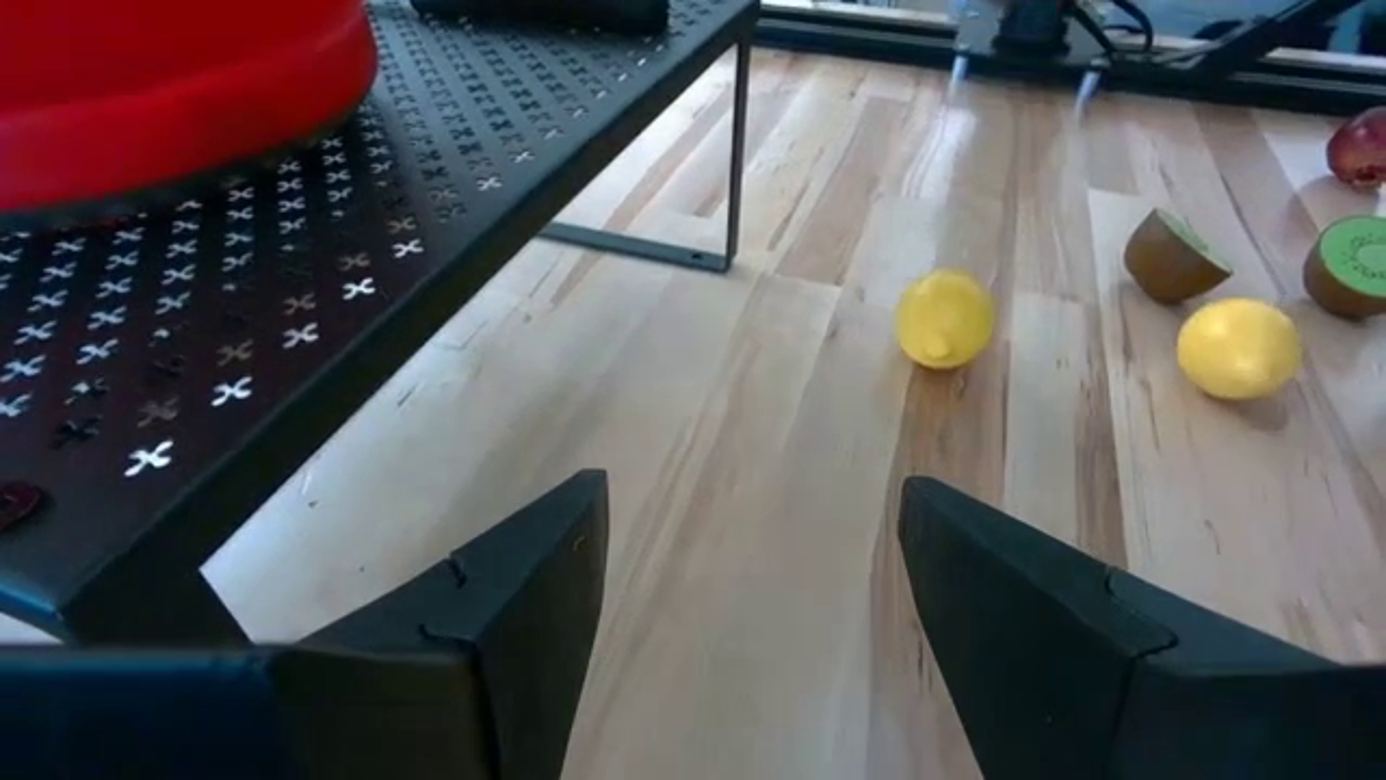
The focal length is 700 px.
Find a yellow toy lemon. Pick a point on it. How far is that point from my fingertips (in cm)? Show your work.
Where the fingertips would meet: at (762, 519), depth ≈ 11.0 cm
Yellow toy lemon: at (949, 321), depth ≈ 30.9 cm
Forward = object depth - fingertip depth = 30.9 - 11.0 = 19.9 cm
Right of the fingertips ≈ 10.1 cm
Down from the fingertips ≈ -5.2 cm
Distance = sqrt(forward^2 + right^2 + down^2) = sqrt(19.9^2 + 10.1^2 + (-5.2)^2) = 22.9 cm
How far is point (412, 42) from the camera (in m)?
0.253
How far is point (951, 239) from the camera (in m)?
0.414
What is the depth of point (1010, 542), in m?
0.081
